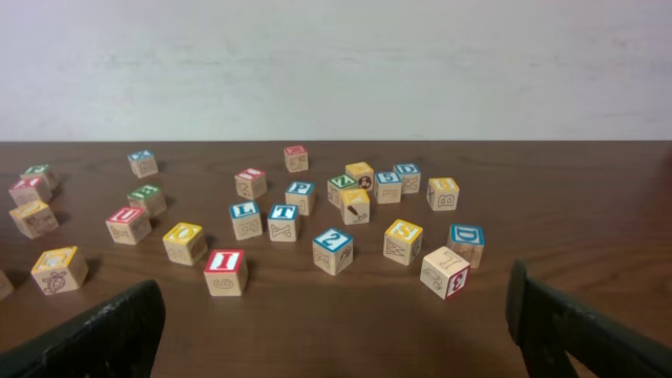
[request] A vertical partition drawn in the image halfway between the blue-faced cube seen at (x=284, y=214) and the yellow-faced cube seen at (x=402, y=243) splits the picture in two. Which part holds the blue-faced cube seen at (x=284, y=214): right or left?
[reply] Left.
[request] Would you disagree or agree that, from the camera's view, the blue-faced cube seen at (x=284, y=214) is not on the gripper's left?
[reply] Disagree.
